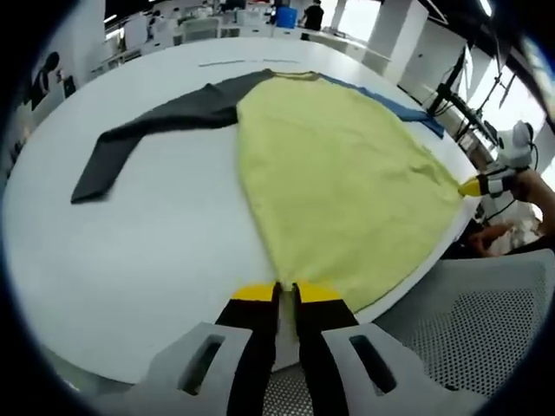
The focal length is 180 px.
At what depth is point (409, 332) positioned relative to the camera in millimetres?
110

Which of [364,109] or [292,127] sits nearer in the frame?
[292,127]

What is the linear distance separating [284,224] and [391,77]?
15.630 feet

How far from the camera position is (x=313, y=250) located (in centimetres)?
14.4

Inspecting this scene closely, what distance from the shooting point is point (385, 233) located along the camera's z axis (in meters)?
0.17

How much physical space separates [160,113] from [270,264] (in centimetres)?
25.2

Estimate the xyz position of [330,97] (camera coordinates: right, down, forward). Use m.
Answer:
(0.086, -0.202, 0.299)

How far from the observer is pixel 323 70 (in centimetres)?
42.0

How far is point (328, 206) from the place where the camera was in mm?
169

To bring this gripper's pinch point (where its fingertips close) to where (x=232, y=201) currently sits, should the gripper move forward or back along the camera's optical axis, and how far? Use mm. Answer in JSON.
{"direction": "forward", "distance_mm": 33}

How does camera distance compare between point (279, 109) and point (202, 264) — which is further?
point (279, 109)

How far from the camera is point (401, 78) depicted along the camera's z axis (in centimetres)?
326.2

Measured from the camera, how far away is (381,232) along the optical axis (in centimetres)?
16.4

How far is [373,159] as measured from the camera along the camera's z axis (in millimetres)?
221

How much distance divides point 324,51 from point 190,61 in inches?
24.75

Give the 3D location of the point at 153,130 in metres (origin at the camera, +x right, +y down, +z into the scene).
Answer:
(-0.178, -0.101, 0.189)

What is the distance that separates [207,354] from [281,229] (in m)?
0.11

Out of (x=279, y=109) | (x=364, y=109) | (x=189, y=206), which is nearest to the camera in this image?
(x=189, y=206)

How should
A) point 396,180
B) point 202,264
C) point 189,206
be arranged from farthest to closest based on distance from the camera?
1. point 396,180
2. point 189,206
3. point 202,264

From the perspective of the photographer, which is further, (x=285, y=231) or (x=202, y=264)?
(x=285, y=231)

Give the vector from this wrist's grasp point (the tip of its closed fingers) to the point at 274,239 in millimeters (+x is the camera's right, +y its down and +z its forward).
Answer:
(-6, -23, 20)

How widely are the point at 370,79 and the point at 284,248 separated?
0.68 m

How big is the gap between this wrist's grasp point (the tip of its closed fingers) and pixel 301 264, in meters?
0.02

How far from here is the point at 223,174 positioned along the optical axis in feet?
0.56

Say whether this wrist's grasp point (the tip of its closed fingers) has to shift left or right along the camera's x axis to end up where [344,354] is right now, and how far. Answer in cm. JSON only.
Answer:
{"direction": "right", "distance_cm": 2.3}

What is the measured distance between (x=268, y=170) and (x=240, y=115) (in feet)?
0.32

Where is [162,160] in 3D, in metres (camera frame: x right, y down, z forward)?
(-0.136, -0.049, 0.168)
